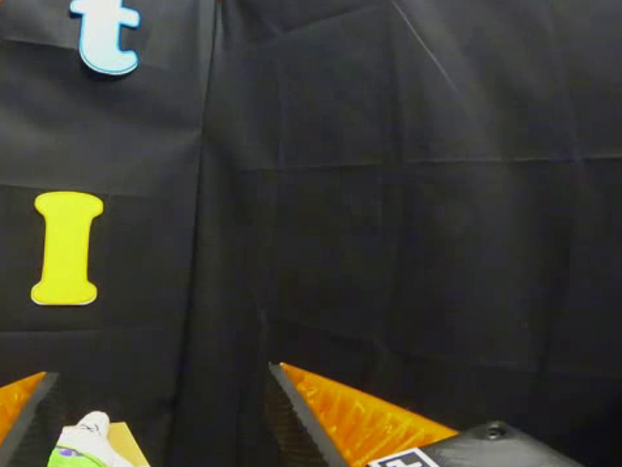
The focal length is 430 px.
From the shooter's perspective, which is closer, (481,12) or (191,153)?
(481,12)

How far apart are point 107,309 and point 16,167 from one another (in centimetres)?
46.4

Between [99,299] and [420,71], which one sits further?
[99,299]

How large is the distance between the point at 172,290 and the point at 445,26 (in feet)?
3.10

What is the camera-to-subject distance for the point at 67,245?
0.85 m

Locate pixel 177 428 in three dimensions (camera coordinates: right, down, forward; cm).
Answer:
(-34.6, 69.6, 112.7)

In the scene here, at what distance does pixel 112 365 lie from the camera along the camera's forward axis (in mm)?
980

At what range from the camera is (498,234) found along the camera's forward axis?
0.59 metres

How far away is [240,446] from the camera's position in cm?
95.2

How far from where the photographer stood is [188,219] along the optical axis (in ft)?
3.51

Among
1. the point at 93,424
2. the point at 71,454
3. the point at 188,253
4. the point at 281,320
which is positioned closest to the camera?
the point at 71,454

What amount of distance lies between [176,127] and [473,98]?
746 millimetres

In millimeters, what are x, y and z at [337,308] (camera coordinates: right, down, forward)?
(56, 159, 786)

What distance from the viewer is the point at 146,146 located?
958 mm

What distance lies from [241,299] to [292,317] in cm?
16.7

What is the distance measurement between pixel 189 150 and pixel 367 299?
0.64m

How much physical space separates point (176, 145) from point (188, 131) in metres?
0.06

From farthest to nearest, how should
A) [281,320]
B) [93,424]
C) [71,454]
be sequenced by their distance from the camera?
[281,320], [93,424], [71,454]

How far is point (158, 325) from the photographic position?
1.05 meters

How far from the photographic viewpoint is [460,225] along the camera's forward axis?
0.63 m

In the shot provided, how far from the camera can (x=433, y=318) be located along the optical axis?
2.150 ft

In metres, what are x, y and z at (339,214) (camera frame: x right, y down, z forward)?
(0.055, -0.039, 0.791)

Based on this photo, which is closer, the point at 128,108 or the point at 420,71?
the point at 420,71
